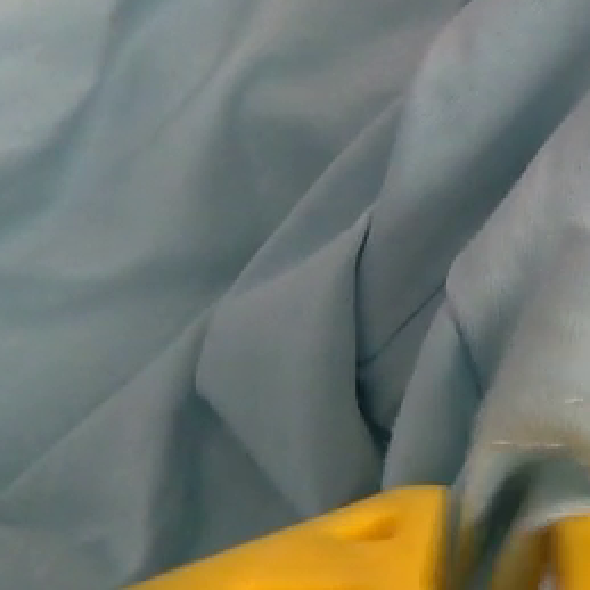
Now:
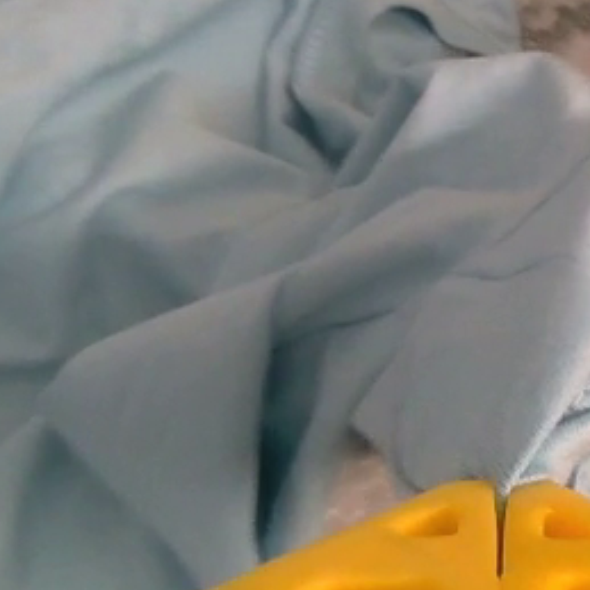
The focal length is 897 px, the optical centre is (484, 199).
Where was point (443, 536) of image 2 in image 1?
on the gripper
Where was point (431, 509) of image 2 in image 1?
on the gripper
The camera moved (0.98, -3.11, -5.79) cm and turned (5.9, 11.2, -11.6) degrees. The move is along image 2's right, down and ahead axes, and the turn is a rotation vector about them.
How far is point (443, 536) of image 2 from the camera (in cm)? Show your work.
Match in image 1: it moves with the camera, so can't triangulate
Estimated depth ≈ 7.9 cm
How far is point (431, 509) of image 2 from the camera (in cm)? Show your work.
Match in image 1: it moves with the camera, so can't triangulate
Estimated depth ≈ 8.3 cm
